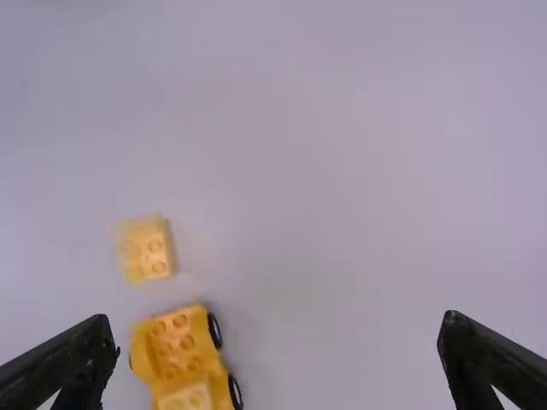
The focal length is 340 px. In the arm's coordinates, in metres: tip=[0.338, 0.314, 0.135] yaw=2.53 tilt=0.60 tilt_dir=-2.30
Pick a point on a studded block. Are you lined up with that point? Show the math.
Studded block: pixel (147, 249)
Spot straight below the gripper: (261, 285)
Offset right in the image ≈ -0.082 m
Offset up in the image ≈ 0.028 m
Image right, in the arm's axes = (cos(yaw), sin(yaw)) = (cos(2.53), sin(2.53)) = (-0.819, 0.574)
Image up, in the arm's axes = (-sin(yaw), cos(yaw)) = (-0.574, -0.819)
Move = offset right · image right + offset up · image up = -0.082 · (-0.819, 0.574) + 0.028 · (-0.574, -0.819) = (0.051, -0.070) m
Goal = tip + move = (0.338, 0.314) + (0.051, -0.070) = (0.389, 0.244) m
Length of the move = √(0.051² + (-0.070)²) = 0.087 m
Lined up (within 0.02 m)? 0.087 ≥ 0.02, so no
